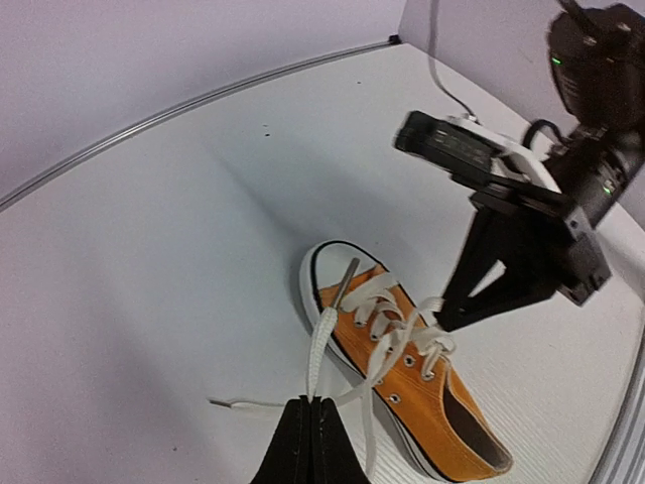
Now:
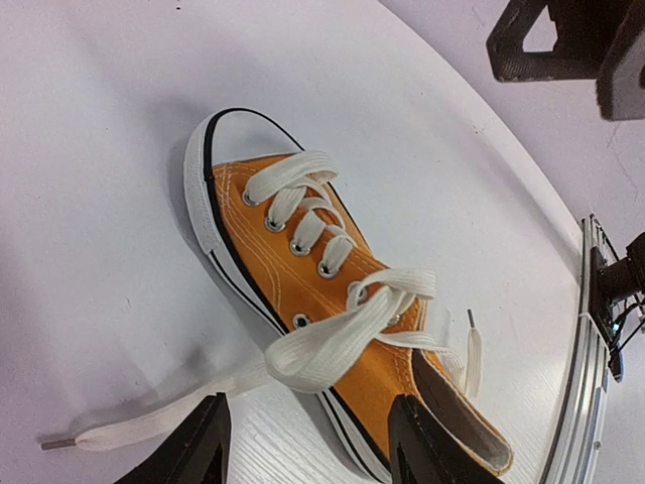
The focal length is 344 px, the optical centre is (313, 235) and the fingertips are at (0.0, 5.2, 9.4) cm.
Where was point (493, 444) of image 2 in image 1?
[501, 454]
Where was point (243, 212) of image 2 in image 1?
[339, 317]
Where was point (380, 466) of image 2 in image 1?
[432, 470]
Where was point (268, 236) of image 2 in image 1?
[356, 330]
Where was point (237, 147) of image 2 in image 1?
[333, 273]
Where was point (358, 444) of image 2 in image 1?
[418, 454]
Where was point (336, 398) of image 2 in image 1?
[402, 425]
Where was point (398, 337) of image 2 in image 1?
[430, 386]
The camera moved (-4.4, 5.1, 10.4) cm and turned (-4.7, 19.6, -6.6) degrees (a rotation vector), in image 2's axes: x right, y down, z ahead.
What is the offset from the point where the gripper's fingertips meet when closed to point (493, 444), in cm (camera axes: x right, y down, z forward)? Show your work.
In image 1: (501, 454)
Lens distortion: too large to triangulate
Estimated depth: about 12.8 cm
Right of the camera: about 8.6 cm
Down from the camera: about 10.0 cm
Offset = (right, down, depth) - fingertips = (8.6, 10.0, 12.8) - (0.0, 5.2, 9.4) = (8.6, 4.8, 3.4) cm
Would closing now pinch that exact spot? no
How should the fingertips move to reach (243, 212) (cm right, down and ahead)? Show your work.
In image 1: (339, 317)
Lens distortion: small
With the camera's turn undone = (339, 317) rotated by (4.7, -19.6, 6.6) degrees = (211, 286)
Disparity in y = 286 - 212 = 74 px
Pixels from centre = 286 - 235 = 51 px
Depth = (focal length * move down - pixels from centre * move ahead) / disparity = (344 * 5.1 - 51 * 10.4) / 74 = (1754.4 - 530.4) / 74 = 1224 / 74 = 16.5 cm
Right of the camera = (x - centre x) * depth / focal length = (243 - 313) * 16.5 / 344 = -3.4 cm
Down from the camera = (y - centre y) * depth / focal length = (212 - 235) * 16.5 / 344 = -1.1 cm
Offset = (right, down, depth) - fingertips = (-3.4, -1.1, 16.5) - (0.0, 5.2, 9.4) = (-3.4, -6.3, 7.1) cm
Would closing now pinch that exact spot? no
